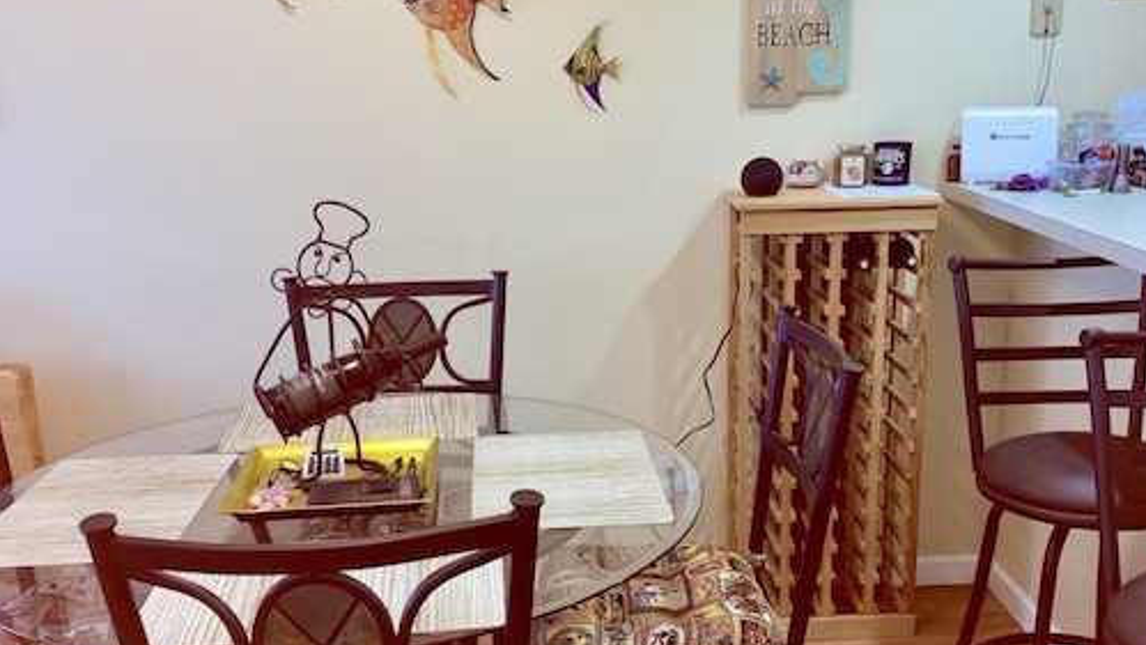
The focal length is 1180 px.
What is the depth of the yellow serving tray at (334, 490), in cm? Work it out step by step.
Opposite edges: (231, 482), (438, 471)
Physical span ≈ 32.5 cm
Span in pixels = √((438 − 231)² + (482 − 471)²) = 207 px
Distance = focal length × physical span / span in pixels = 1180 × 32.5 / 207 = 185.3 cm
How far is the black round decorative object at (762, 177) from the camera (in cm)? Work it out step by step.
Opposite edges: (739, 177), (784, 177)
Physical span ≈ 10.5 cm
Span in pixels = 784 − 739 = 45 px
Distance = focal length × physical span / span in pixels = 1180 × 10.5 / 45 = 275.3 cm
